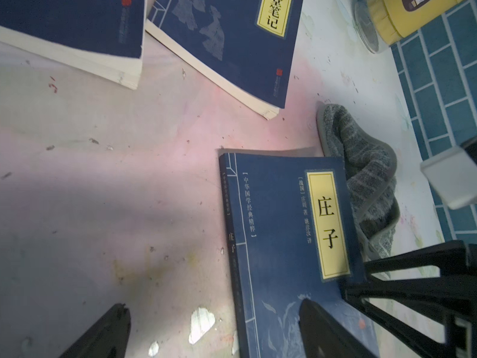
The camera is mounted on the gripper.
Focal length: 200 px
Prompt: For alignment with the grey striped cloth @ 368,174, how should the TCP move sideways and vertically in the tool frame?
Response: right by 171mm, then up by 4mm

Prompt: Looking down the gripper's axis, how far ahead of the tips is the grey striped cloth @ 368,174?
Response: 143mm

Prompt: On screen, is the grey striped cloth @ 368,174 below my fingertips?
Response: no

